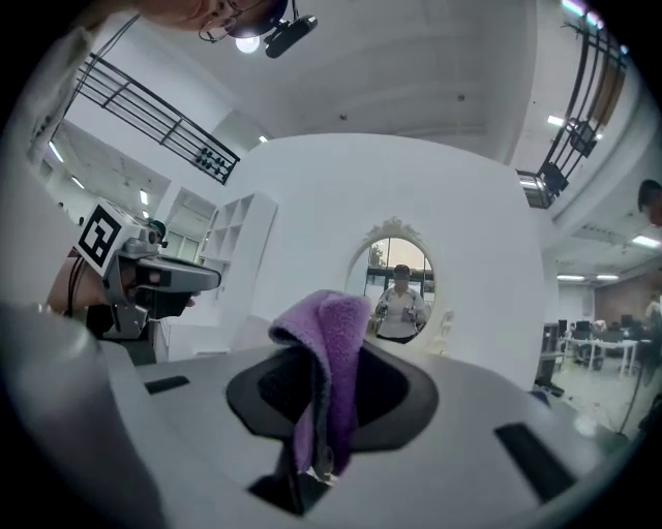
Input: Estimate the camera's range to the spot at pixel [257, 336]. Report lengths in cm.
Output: About 99.3 cm
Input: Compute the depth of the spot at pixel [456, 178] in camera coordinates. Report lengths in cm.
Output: About 69.5 cm
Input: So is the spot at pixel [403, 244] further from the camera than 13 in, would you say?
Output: Yes
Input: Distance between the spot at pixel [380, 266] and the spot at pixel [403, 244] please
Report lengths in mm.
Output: About 166 mm
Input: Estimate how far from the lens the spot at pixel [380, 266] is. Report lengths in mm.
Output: About 791 mm
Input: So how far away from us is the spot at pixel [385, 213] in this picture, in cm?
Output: About 83.5 cm
